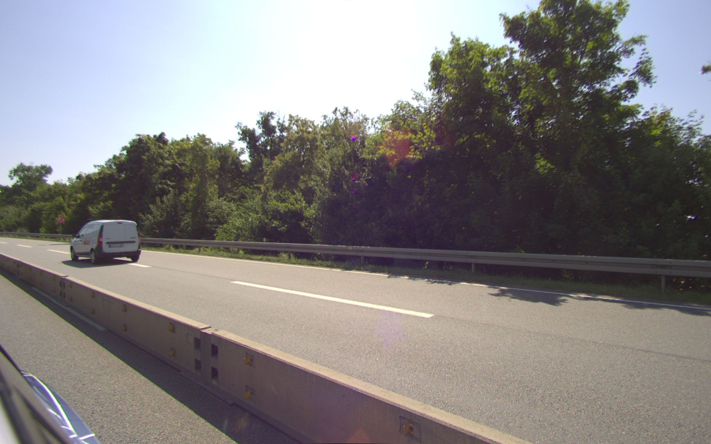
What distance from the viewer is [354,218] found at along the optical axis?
15149 millimetres

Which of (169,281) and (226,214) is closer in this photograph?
(169,281)

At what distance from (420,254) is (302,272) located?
3.82 meters

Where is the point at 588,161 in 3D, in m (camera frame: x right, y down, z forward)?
(6.59, -1.61, 10.21)

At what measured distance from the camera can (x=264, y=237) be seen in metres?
21.0

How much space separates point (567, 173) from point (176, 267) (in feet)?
44.7

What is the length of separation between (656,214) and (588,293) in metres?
3.46

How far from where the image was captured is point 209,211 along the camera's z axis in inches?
1164

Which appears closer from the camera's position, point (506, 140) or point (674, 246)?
point (674, 246)

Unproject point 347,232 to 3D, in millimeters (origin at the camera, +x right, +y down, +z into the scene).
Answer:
(-103, 460, 14830)

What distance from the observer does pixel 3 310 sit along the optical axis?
22.3 feet

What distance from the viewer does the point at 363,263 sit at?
12723 mm

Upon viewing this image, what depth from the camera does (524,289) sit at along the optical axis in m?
8.28

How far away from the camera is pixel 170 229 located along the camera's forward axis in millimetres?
31475

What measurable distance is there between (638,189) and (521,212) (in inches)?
114

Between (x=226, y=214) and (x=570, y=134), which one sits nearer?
(x=570, y=134)

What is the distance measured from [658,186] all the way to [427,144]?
735cm

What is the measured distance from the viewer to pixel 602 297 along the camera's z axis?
7.33 m

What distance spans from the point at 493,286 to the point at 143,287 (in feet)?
28.2

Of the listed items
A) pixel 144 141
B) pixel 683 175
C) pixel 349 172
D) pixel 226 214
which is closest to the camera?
pixel 683 175

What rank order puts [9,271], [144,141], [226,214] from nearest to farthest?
[9,271]
[226,214]
[144,141]

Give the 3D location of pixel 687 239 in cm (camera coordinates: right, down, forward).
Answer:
(734, 41, 804)

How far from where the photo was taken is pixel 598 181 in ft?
33.6
